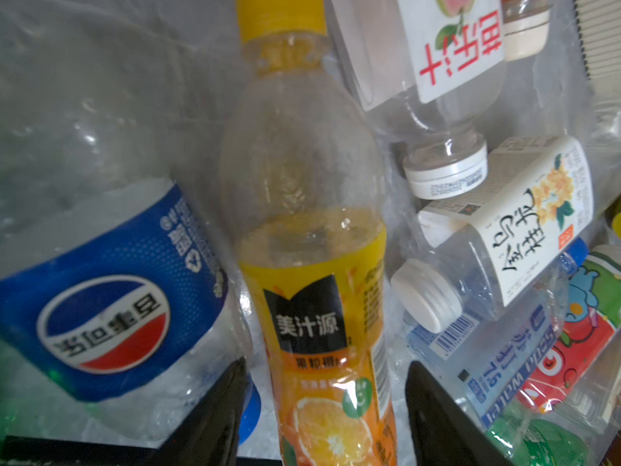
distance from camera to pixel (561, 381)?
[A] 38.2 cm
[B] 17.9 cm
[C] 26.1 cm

[B]

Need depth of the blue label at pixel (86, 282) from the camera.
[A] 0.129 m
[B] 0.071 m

[B]

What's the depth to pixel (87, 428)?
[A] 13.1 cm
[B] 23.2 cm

[A]

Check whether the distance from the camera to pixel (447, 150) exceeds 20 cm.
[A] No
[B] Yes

[A]

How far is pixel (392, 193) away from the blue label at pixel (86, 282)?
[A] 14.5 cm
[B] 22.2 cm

[A]

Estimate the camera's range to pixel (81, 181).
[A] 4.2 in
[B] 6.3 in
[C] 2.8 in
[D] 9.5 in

[A]

